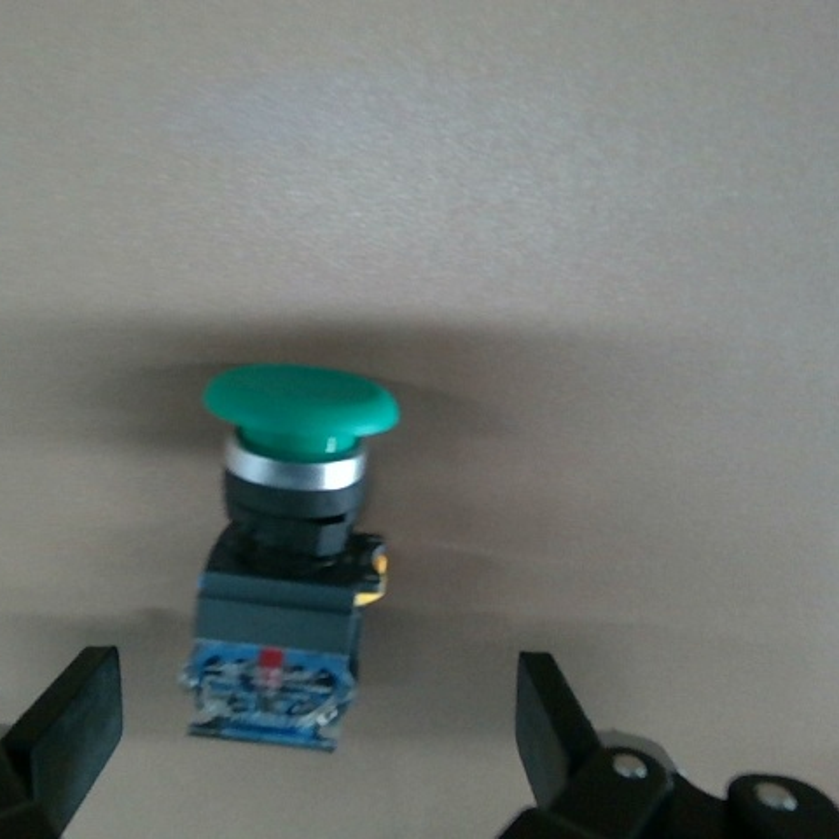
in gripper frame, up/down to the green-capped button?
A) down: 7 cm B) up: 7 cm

B

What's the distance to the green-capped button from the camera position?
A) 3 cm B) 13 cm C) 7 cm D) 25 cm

B

